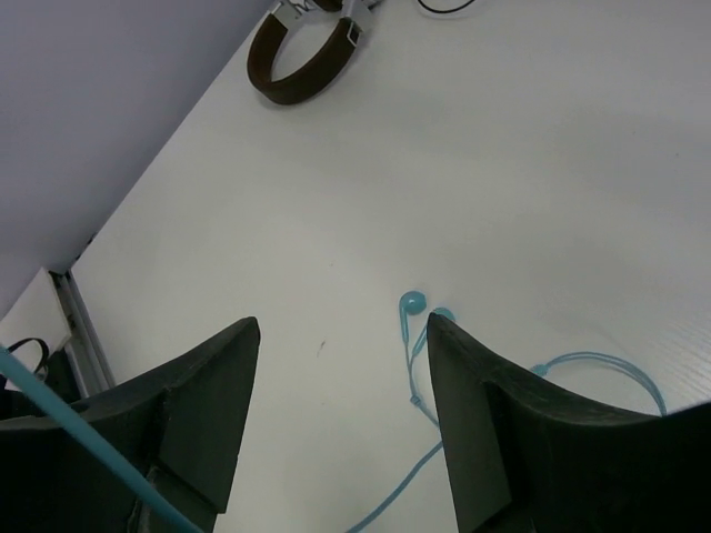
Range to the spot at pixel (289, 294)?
Maybe 374 mm.
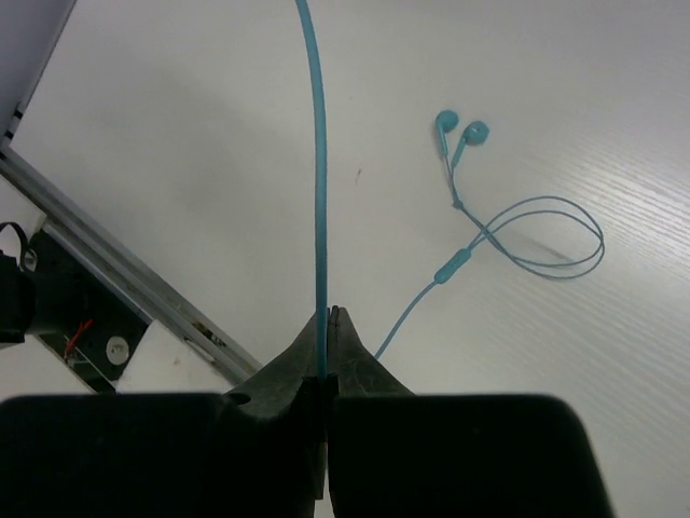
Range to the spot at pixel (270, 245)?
Maybe 386 mm.
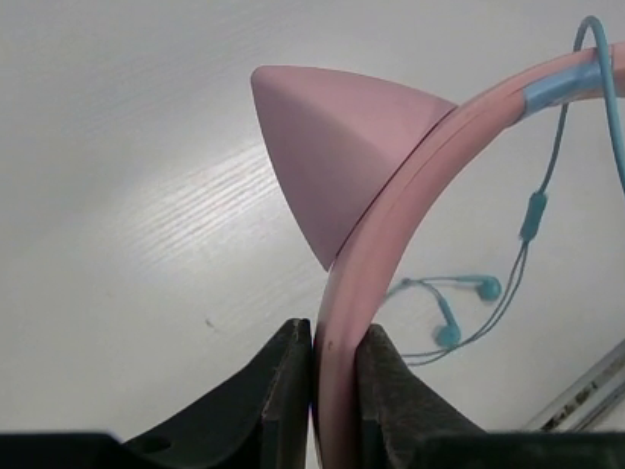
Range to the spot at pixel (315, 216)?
Maybe 145 mm.
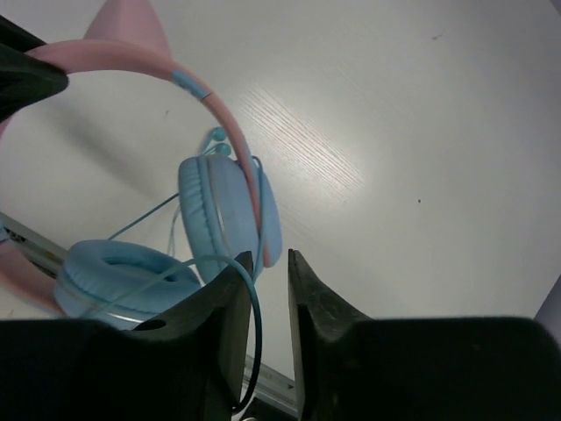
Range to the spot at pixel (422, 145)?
Maybe 493 mm.
